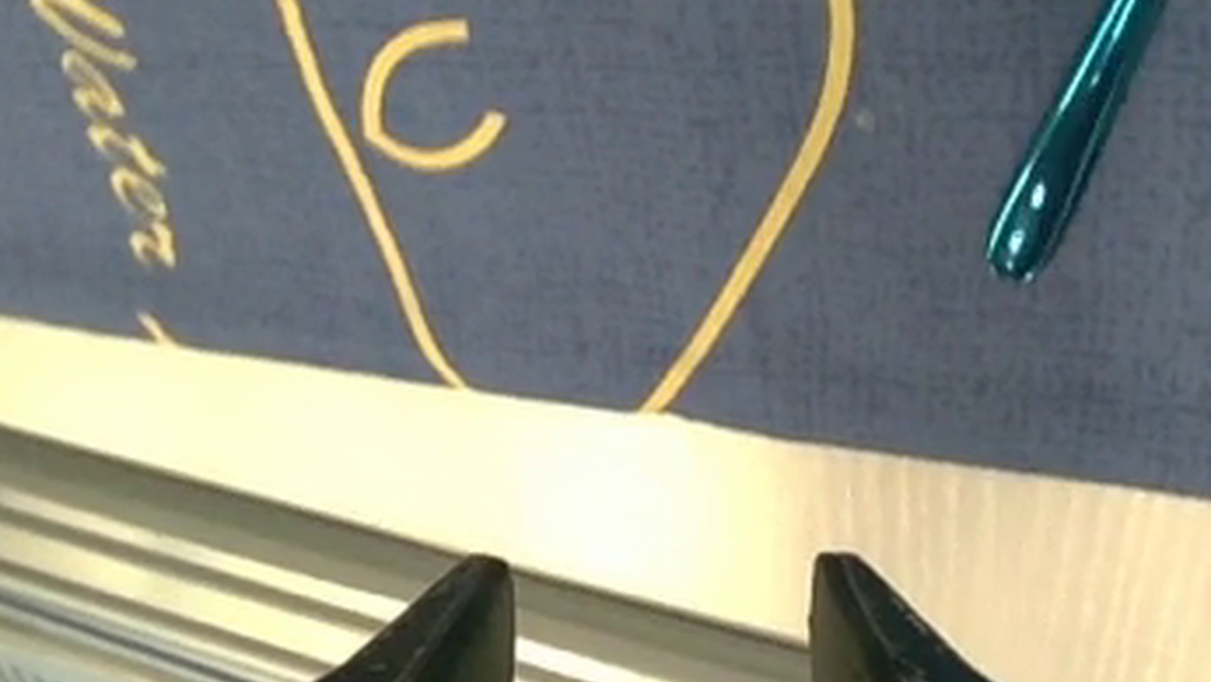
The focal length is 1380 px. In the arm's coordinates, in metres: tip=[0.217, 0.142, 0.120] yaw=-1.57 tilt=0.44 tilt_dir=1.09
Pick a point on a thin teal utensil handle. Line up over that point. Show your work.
Thin teal utensil handle: at (1037, 204)
Where the gripper would land: (914, 133)
Error right in the picture ≈ 0.022 m
Error up in the picture ≈ -0.008 m
Picture right, in the arm's axes = (cos(yaw), sin(yaw)) = (cos(-1.57), sin(-1.57)) = (0.001, -1.000)
Picture up, in the arm's axes = (-sin(yaw), cos(yaw)) = (1.000, 0.001)
Move = error right × picture right + error up × picture up = 0.022 × (0.001, -1.000) + (-0.008) × (1.000, 0.001) = (-0.008, -0.022) m
Target = tip + move = (0.217, 0.142) + (-0.008, -0.022) = (0.209, 0.120) m
Distance to move = √((-0.008)² + (-0.022)²) = 0.023 m
Already lined up (within 0.02 m)? 0.023 ≥ 0.02, so no
